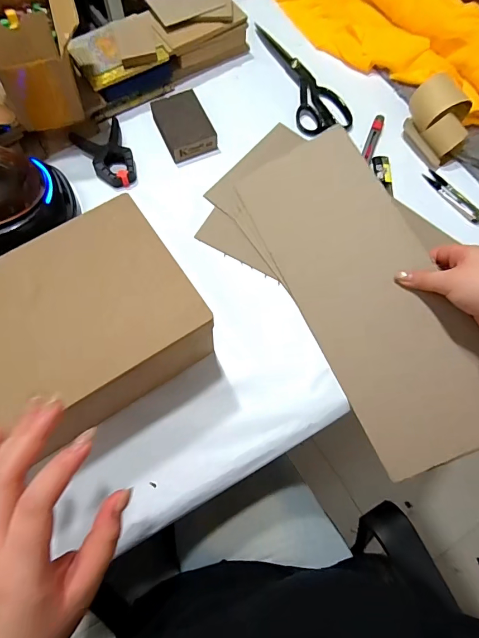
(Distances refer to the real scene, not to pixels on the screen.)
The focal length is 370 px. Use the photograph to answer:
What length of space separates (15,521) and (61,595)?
2.29 inches

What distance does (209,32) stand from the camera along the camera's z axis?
577 mm

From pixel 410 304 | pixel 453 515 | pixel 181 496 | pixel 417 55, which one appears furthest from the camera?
pixel 453 515

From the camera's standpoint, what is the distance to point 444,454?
403mm

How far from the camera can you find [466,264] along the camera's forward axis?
396mm

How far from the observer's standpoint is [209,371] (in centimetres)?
44.0

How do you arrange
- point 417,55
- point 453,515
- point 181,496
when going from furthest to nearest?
point 453,515, point 417,55, point 181,496

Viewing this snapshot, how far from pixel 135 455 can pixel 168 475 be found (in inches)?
1.73

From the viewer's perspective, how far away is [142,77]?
57.3 centimetres

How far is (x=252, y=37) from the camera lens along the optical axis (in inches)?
25.41

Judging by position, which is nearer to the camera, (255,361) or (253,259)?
(255,361)

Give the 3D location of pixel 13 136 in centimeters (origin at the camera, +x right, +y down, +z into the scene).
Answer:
(-30.6, -24.6, 50.7)

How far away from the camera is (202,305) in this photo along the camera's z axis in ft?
1.165

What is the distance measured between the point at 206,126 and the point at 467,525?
1.199 metres

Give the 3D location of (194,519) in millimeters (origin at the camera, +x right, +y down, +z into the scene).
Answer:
(-74, 331, 593)

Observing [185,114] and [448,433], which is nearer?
[448,433]

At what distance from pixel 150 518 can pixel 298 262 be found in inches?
13.70

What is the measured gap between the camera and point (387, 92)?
23.63 inches

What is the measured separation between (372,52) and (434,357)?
1.663 feet

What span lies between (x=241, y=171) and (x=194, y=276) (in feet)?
0.578

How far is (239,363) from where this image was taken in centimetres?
44.9

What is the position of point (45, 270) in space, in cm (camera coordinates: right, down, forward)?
(-18.9, -4.7, 35.9)

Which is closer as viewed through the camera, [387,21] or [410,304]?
[410,304]
